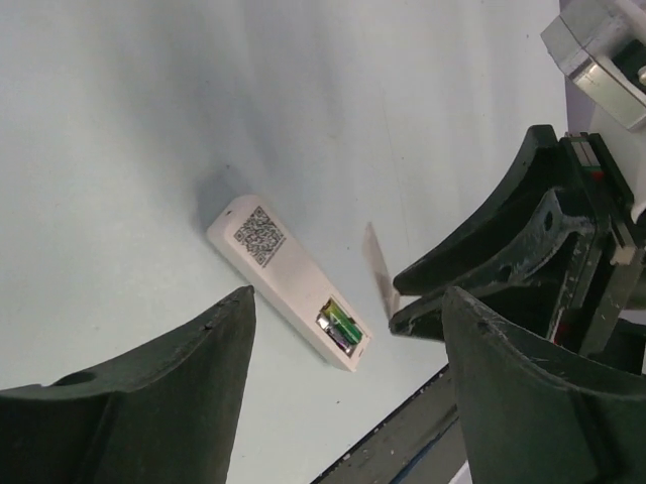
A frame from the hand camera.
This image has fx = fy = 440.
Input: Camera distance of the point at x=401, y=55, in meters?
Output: roughly 0.373 m
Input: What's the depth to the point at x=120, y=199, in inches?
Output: roughly 9.0 in
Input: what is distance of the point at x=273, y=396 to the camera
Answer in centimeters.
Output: roughly 29.6 cm
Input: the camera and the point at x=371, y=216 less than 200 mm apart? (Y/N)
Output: N
